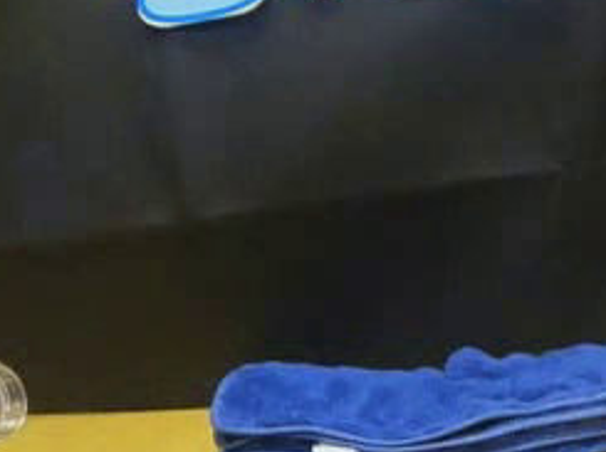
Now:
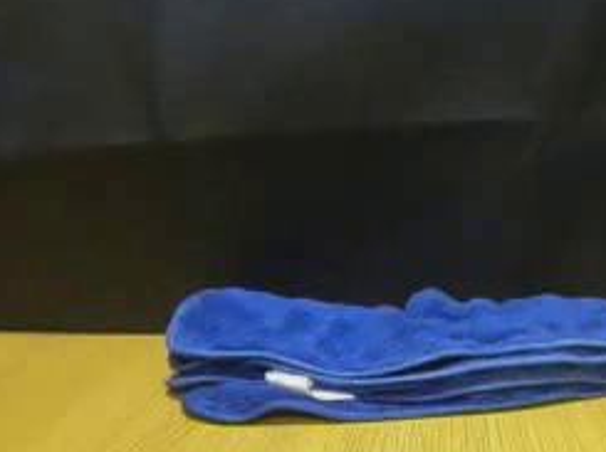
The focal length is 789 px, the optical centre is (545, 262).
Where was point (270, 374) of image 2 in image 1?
[317, 447]
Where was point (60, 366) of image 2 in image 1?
[107, 449]
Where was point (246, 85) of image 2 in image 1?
[265, 154]
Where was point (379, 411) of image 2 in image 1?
out of view
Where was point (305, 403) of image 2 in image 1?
out of view
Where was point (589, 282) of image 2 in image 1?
out of view
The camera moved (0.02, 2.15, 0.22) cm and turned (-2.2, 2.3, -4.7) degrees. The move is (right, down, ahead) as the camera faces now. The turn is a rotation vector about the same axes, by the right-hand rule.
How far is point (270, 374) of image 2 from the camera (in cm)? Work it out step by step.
Same point in image 1: (317, 447)
Lens distortion: too large to triangulate
Estimated depth ≈ 48.8 cm
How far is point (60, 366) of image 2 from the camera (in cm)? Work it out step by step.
Same point in image 1: (107, 449)
Lens distortion: too large to triangulate
Estimated depth ≈ 55.2 cm
